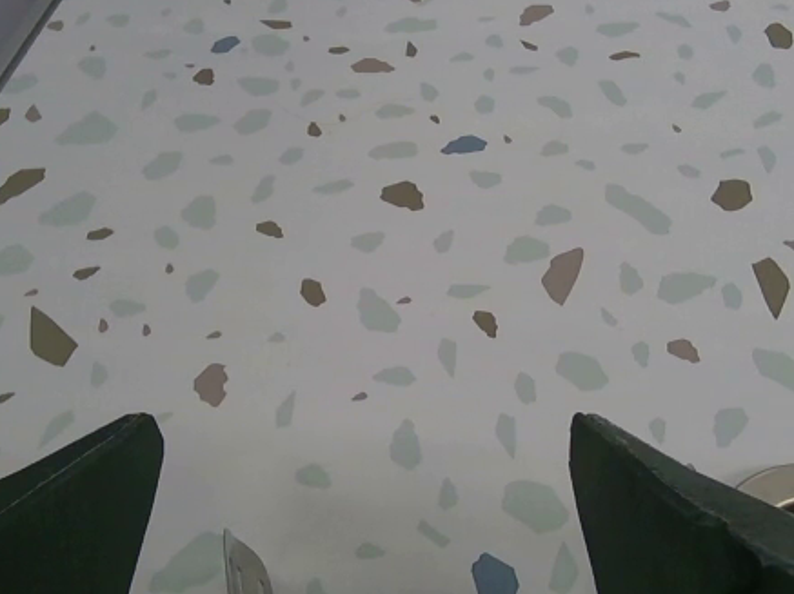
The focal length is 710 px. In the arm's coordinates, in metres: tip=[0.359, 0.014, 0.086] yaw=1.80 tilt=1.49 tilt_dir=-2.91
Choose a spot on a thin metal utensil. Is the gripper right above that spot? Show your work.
Thin metal utensil: pixel (251, 591)
Going straight down, the gripper lands at: (396, 553)
Gap right in the image ≈ -0.042 m
Gap up in the image ≈ -0.010 m
Image right, in the arm's axes = (cos(yaw), sin(yaw)) = (cos(1.80), sin(1.80)) = (-0.227, 0.974)
Image up, in the arm's axes = (-sin(yaw), cos(yaw)) = (-0.974, -0.227)
Move = gap right × image right + gap up × image up = -0.042 × (-0.227, 0.974) + (-0.010) × (-0.974, -0.227) = (0.019, -0.039) m
New position = tip + move = (0.359, 0.014) + (0.019, -0.039) = (0.378, -0.025) m
Length of the move = √(0.019² + (-0.039)²) = 0.043 m
Lined up (within 0.02 m)? 0.043 ≥ 0.02, so no
